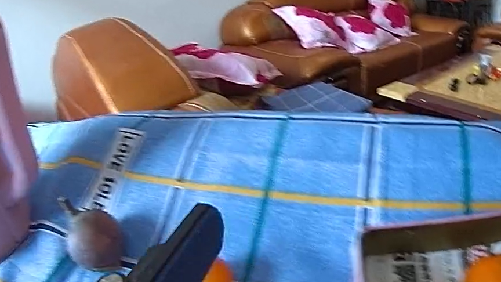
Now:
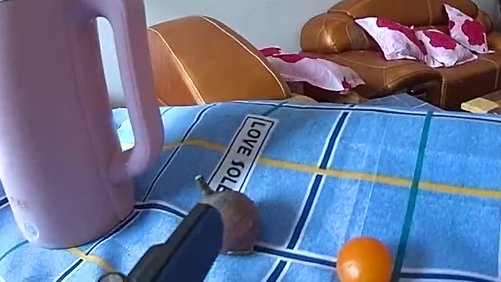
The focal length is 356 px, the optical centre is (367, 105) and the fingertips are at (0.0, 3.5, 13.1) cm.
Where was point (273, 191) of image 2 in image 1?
[138, 206]
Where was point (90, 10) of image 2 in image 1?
out of view
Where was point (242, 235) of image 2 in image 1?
[102, 252]
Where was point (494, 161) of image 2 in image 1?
[351, 166]
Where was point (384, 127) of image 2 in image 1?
[241, 135]
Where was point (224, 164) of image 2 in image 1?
[96, 181]
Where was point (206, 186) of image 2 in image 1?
[71, 206]
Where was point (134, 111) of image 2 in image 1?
[9, 139]
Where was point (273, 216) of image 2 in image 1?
[137, 231]
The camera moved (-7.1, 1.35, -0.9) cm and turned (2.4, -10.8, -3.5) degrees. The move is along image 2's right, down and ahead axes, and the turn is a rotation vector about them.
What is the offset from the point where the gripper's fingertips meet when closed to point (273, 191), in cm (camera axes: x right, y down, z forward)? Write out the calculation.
Same point in image 1: (138, 206)
Lens distortion: too large to triangulate
Depth by eye ≈ 28.0 cm
Right of the camera ≈ -7.7 cm
Down from the camera ≈ 7.1 cm
Offset = (right, down, depth) − fingertips = (-7.7, 7.1, 28.0) − (0.0, 3.5, 13.1) = (-7.7, 3.6, 14.9) cm
Would the fingertips close on that exact spot? no
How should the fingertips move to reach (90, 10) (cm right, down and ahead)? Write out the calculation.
Same point in image 1: out of view, so can't triangulate
Depth by eye ≈ 19.1 cm
Right of the camera ≈ -19.9 cm
Down from the camera ≈ -6.8 cm
Offset = (right, down, depth) − fingertips = (-19.9, -6.8, 19.1) − (0.0, 3.5, 13.1) = (-19.9, -10.3, 6.0) cm
Would the fingertips close on that exact spot? no
